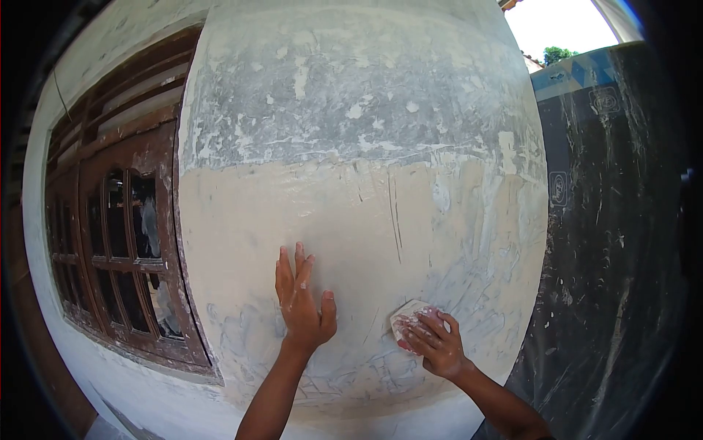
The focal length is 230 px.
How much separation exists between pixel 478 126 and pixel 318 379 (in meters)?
0.665

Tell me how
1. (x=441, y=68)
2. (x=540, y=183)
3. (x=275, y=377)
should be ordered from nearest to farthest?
(x=275, y=377) < (x=441, y=68) < (x=540, y=183)

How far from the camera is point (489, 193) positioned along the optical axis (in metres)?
0.420

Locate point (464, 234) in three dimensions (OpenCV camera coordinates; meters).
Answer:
(0.233, 0.019, 0.421)

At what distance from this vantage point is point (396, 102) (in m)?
0.371

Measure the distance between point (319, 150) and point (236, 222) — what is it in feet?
0.626

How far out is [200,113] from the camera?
0.316 metres

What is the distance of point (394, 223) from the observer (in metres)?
0.400

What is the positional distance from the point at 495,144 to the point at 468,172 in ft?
0.374

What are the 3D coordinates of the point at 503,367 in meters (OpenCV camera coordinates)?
(0.514, 0.477, 0.513)

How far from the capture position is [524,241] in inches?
17.73

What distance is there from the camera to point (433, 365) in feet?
1.058

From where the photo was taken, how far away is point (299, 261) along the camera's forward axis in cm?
32.2

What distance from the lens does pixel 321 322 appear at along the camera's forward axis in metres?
0.315

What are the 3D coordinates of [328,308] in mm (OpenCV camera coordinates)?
(-34, 124, 319)

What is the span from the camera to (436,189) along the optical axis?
0.403 m

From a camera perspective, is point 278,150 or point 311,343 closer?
point 311,343

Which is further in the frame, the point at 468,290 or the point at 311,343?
the point at 468,290

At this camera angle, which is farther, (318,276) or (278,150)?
(318,276)

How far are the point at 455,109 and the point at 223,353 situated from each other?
0.730 metres

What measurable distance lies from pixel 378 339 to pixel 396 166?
1.140 ft

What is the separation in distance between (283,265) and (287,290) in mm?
39

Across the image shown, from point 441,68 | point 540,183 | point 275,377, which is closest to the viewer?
point 275,377
